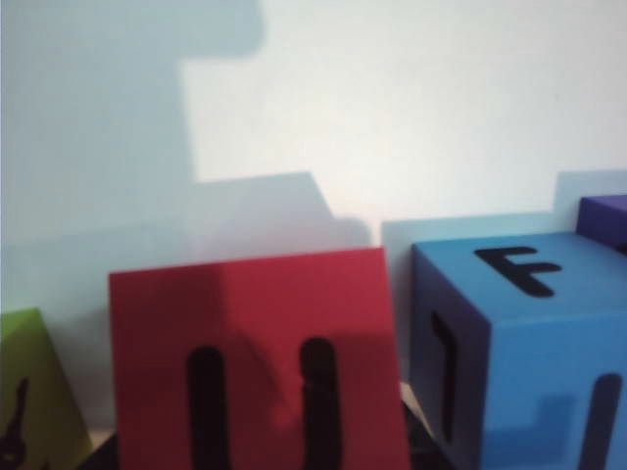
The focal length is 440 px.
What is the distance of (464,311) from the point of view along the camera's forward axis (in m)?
0.10

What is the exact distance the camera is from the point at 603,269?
107 millimetres

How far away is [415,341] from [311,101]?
0.08 m

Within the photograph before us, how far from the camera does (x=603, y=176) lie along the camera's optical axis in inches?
5.27

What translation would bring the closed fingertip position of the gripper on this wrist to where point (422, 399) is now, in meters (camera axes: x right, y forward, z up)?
(0.039, 0.037, -0.011)

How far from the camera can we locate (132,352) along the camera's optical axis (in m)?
0.08

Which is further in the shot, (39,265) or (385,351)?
(39,265)

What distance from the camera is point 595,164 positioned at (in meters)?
0.13

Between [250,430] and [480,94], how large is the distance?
10.2 centimetres

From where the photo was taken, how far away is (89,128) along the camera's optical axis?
11.3cm

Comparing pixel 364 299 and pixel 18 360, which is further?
pixel 18 360

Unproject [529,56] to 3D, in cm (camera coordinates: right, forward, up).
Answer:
(5.6, 12.0, 4.8)

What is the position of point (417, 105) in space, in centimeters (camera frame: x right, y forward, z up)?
(2.6, 12.1, 3.6)

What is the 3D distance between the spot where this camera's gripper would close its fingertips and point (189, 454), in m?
0.02

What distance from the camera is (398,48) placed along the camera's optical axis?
11.6 centimetres

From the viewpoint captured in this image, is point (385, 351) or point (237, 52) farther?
point (237, 52)

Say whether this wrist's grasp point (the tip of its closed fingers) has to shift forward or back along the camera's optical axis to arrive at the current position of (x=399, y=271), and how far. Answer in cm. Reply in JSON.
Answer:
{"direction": "forward", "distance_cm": 4.1}

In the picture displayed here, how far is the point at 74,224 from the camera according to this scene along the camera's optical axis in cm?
12.0

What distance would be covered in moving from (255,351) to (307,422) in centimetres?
1.6

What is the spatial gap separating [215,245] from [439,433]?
0.08 meters

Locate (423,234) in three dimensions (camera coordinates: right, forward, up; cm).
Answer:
(3.0, 13.3, 0.0)

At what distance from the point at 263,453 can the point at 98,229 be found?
77 mm

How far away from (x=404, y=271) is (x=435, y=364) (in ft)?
0.10

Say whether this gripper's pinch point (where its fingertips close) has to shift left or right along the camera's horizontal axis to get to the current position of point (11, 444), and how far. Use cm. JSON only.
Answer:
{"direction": "left", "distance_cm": 6.4}

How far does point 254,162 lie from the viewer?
4.75 inches
